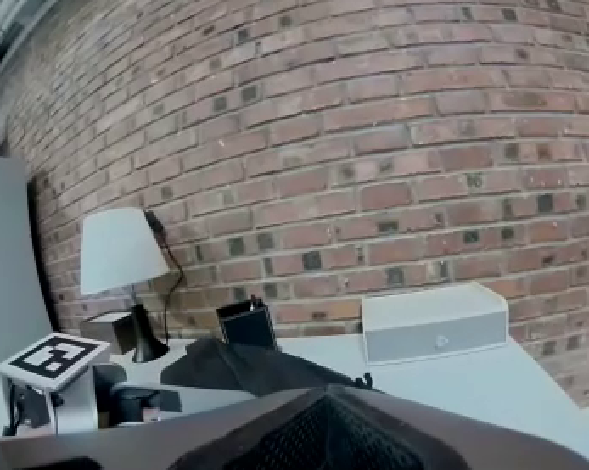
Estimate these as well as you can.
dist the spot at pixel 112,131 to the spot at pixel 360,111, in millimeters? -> 748 mm
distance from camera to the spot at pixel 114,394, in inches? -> 5.6 in
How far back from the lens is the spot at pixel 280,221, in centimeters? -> 57.9 cm
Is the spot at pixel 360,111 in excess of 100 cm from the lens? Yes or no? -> no
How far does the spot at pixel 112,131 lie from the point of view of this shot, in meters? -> 0.724 m
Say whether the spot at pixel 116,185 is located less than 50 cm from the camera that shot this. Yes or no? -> no
